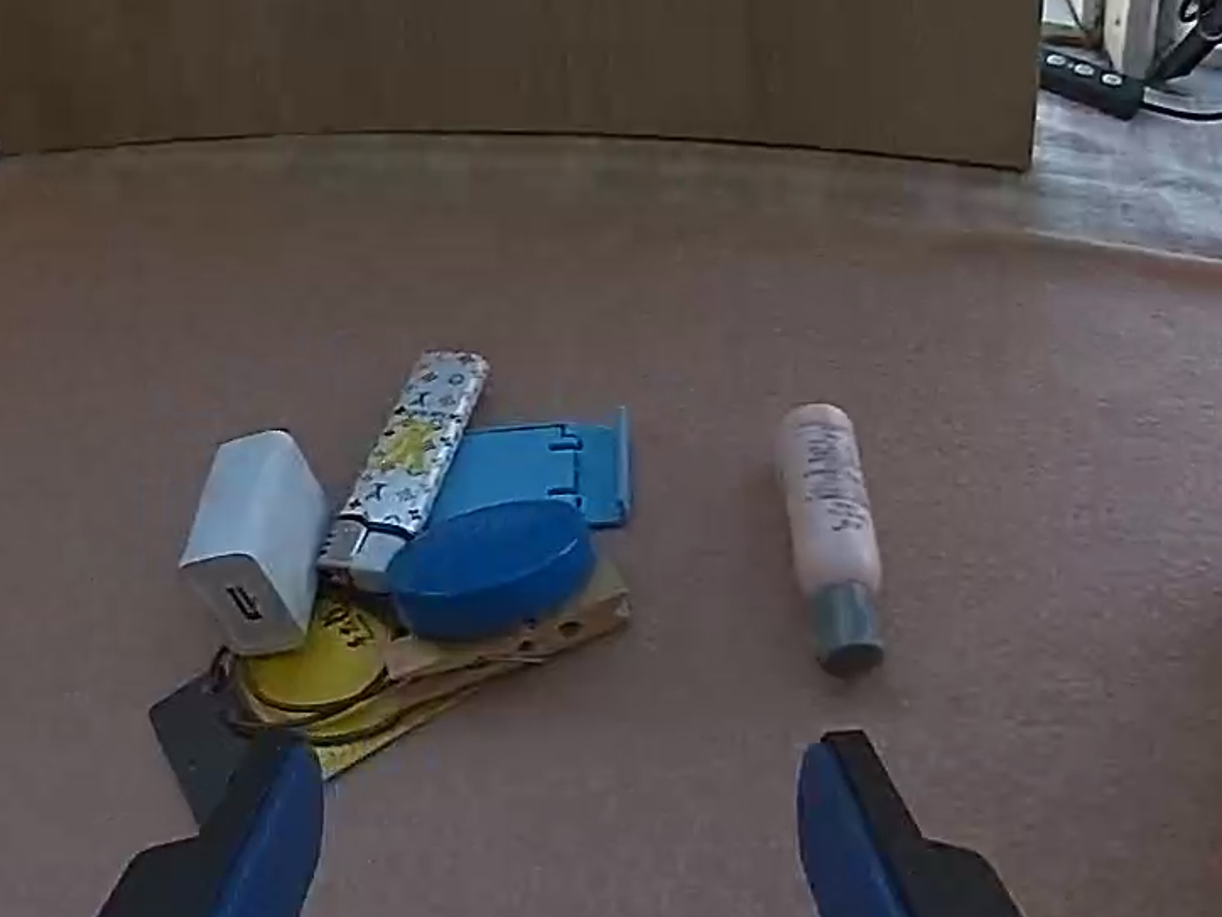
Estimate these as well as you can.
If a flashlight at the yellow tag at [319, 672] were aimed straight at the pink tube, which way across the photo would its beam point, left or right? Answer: right
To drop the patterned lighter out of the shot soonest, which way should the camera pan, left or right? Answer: right
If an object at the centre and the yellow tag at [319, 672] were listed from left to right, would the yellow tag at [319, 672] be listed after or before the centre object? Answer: before
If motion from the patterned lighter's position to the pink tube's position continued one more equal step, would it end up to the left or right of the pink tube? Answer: right
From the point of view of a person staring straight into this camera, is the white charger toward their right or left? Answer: right
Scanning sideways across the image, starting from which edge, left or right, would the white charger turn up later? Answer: right
